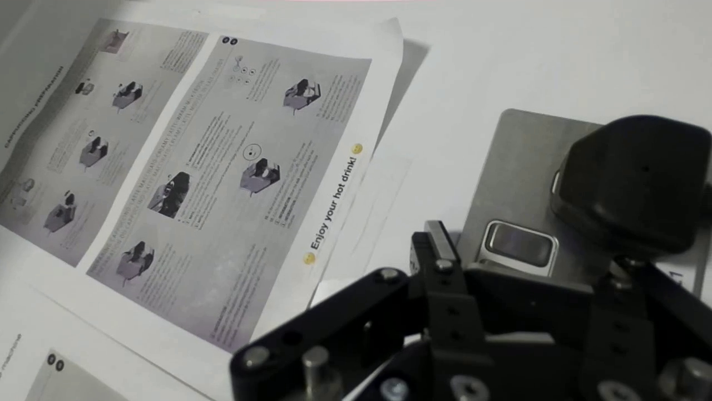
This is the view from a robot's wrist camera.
How long would a straight line from point (240, 291) to the round black plug at (648, 192) be? Use a full sentence.
=> The distance from point (240, 291) to the round black plug at (648, 192) is 17.9 cm.
How distant is the socket at (545, 167) from point (284, 29)? Use a full sentence.
=> The distance of point (284, 29) from the socket at (545, 167) is about 18.3 cm.
Estimate how far from the lens point (707, 66) is. Use a full sentence.
=> From the viewpoint of this photo, point (707, 66) is 17.1 cm away.
